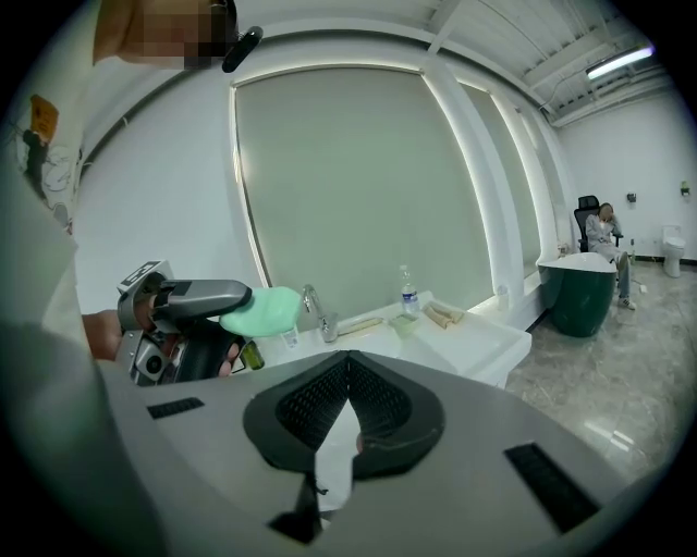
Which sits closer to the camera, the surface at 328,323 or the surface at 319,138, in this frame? Looks like the surface at 328,323.
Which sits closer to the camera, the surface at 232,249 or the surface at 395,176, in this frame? Looks like the surface at 232,249.
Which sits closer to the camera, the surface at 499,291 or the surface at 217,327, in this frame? Looks like the surface at 217,327.
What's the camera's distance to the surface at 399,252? The surface at 399,252 sits about 94.2 cm away.
